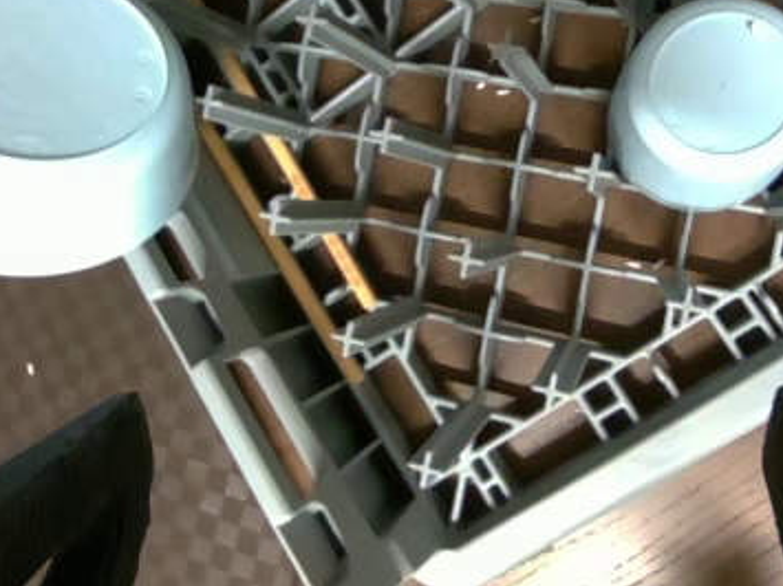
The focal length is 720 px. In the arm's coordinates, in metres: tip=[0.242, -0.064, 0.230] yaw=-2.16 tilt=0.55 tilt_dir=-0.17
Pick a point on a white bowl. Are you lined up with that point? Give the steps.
White bowl: pixel (16, 122)
Where the gripper would land: (590, 300)
Offset right in the image ≈ -0.170 m
Offset up in the image ≈ 0.064 m
Image right, in the arm's axes = (cos(yaw), sin(yaw)) = (cos(-2.16), sin(-2.16)) = (-0.556, -0.831)
Image up, in the arm's axes = (-sin(yaw), cos(yaw)) = (0.831, -0.556)
Move = offset right · image right + offset up · image up = -0.170 · (-0.556, -0.831) + 0.064 · (0.831, -0.556) = (0.148, 0.106) m
New position = tip + move = (0.242, -0.064) + (0.148, 0.106) = (0.390, 0.042) m
Distance to move = √(0.148² + 0.106²) = 0.182 m
Lined up (within 0.02 m)? 0.182 ≥ 0.02, so no
